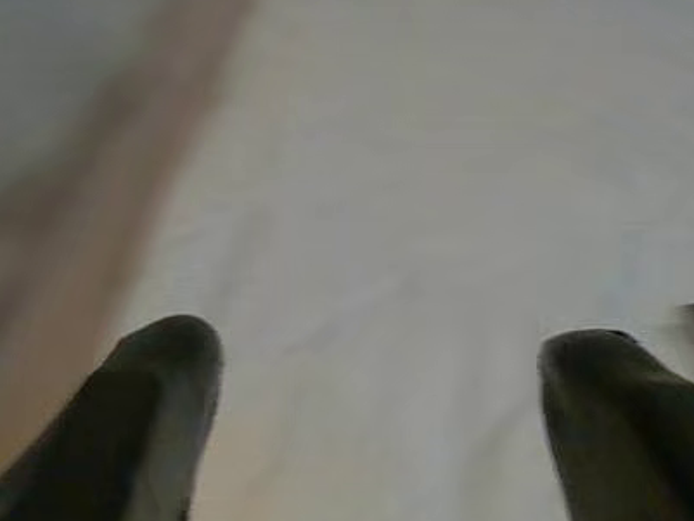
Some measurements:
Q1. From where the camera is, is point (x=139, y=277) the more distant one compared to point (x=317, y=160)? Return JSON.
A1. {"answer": false}

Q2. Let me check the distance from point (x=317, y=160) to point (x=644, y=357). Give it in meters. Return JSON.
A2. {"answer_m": 0.380}

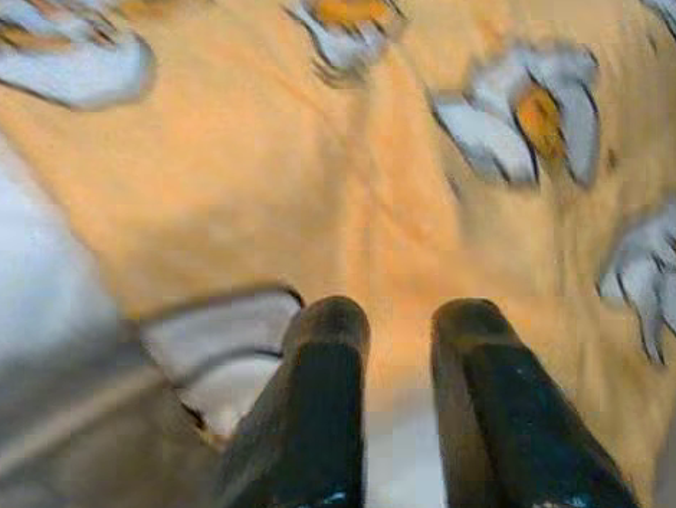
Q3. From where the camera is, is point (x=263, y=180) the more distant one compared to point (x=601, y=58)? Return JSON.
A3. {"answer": false}

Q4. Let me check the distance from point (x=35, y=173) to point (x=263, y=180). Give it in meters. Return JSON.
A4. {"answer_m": 0.151}

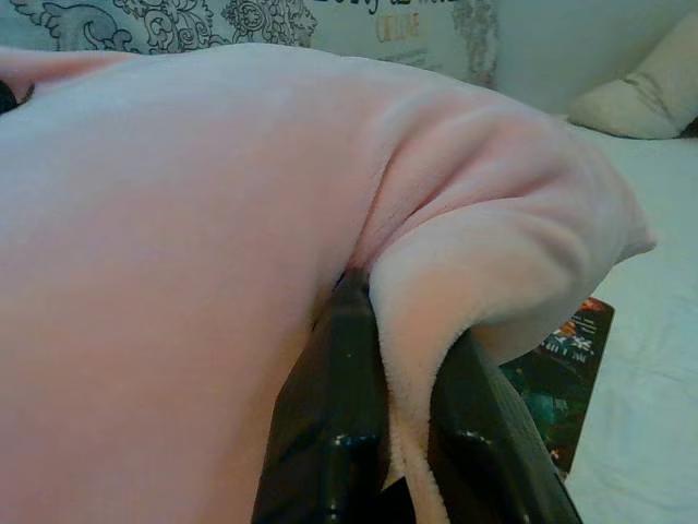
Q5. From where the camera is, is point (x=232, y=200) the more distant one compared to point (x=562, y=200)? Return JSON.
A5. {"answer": false}

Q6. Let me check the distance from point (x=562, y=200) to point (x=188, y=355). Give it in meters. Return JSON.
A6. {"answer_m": 0.096}

